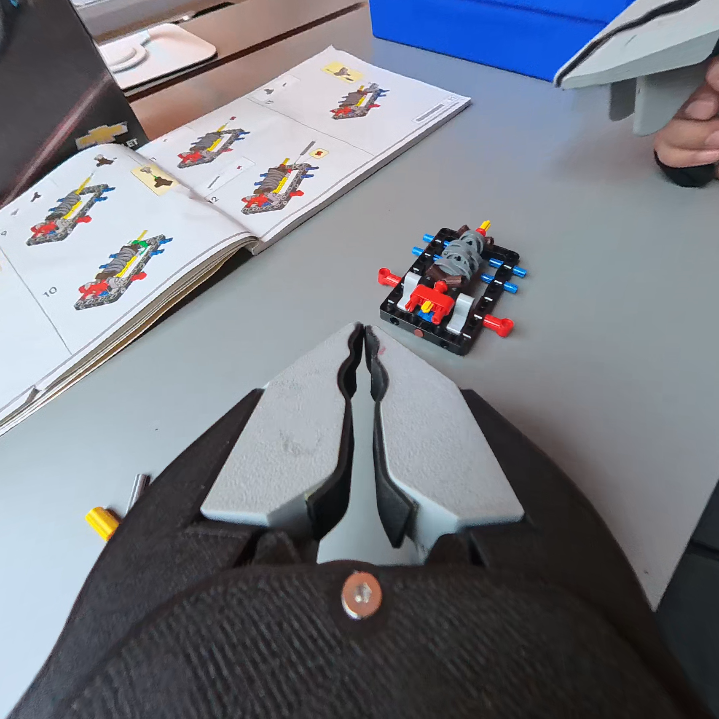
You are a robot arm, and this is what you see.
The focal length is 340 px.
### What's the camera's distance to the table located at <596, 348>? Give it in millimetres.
About 190 millimeters.

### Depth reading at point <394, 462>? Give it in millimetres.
About 75 millimeters.

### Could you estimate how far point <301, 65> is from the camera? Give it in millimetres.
About 383 millimeters.

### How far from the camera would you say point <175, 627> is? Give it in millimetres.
About 47 millimeters.

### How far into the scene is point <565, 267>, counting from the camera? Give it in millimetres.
About 221 millimeters.

